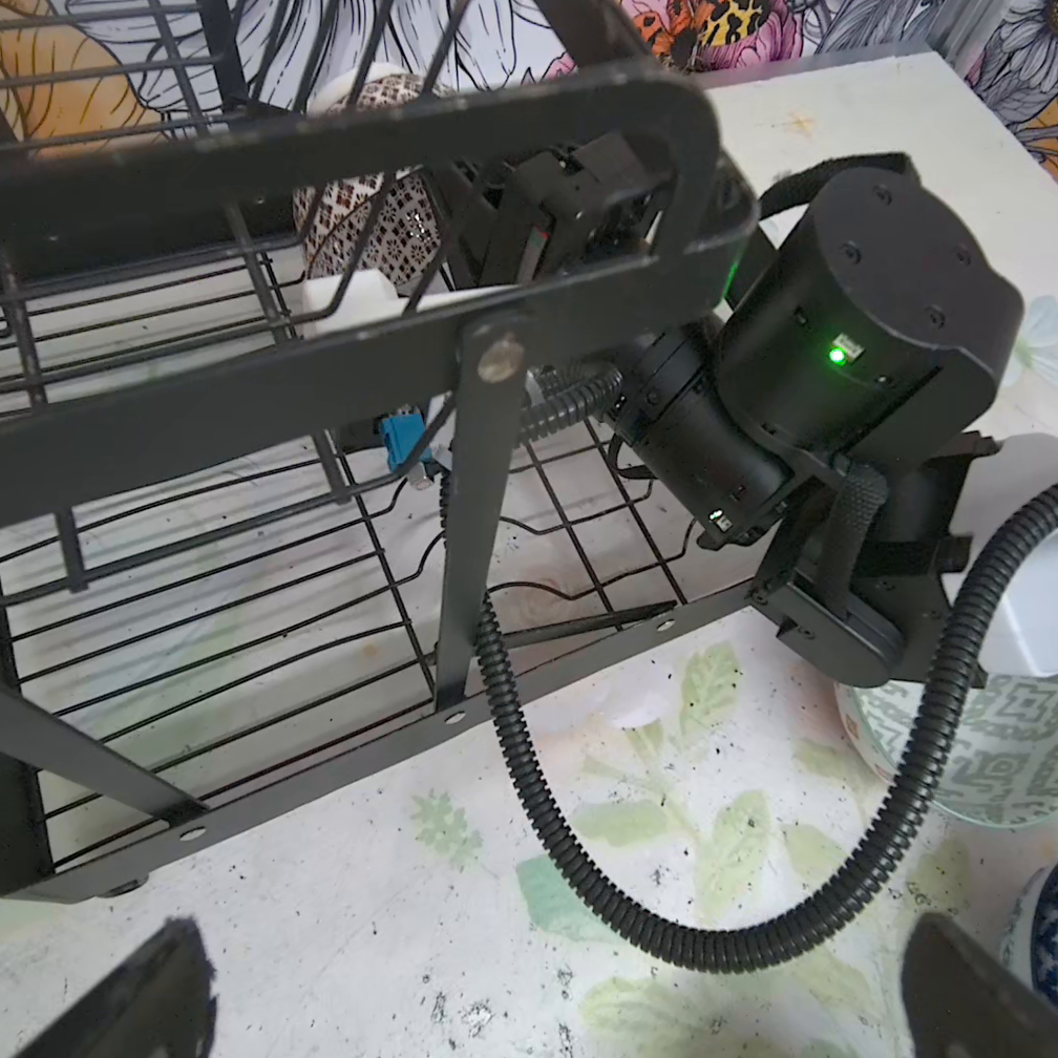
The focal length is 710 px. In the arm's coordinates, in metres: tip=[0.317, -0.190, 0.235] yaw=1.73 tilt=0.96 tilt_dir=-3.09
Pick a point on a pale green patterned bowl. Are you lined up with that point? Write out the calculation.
Pale green patterned bowl: pixel (1016, 768)
Going straight down, the gripper lands at: (467, 964)
Gap right in the image ≈ 0.254 m
Gap up in the image ≈ 0.075 m
Image right, in the arm's axes = (cos(yaw), sin(yaw)) = (cos(1.73), sin(1.73)) = (-0.159, 0.987)
Image up, in the arm's axes = (-sin(yaw), cos(yaw)) = (-0.987, -0.159)
Move = gap right × image right + gap up × image up = 0.254 × (-0.159, 0.987) + 0.075 × (-0.987, -0.159) = (-0.114, 0.239) m
New position = tip + move = (0.317, -0.190) + (-0.114, 0.239) = (0.203, 0.049) m
Distance to move = √((-0.114)² + 0.239²) = 0.265 m
Lined up (within 0.02 m)? 0.265 ≥ 0.02, so no
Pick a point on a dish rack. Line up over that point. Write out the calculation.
Dish rack: pixel (246, 628)
Going straight down, the gripper lands at: (467, 964)
Gap right in the image ≈ -0.108 m
Gap up in the image ≈ 0.129 m
Image right, in the arm's axes = (cos(yaw), sin(yaw)) = (cos(1.73), sin(1.73)) = (-0.159, 0.987)
Image up, in the arm's axes = (-sin(yaw), cos(yaw)) = (-0.987, -0.159)
Move = gap right × image right + gap up × image up = -0.108 × (-0.159, 0.987) + 0.129 × (-0.987, -0.159) = (-0.110, -0.127) m
New position = tip + move = (0.317, -0.190) + (-0.110, -0.127) = (0.207, -0.317) m
Distance to move = √((-0.110)² + (-0.127)²) = 0.168 m
Lined up to begin with (within 0.02 m)? 0.168 ≥ 0.02, so no
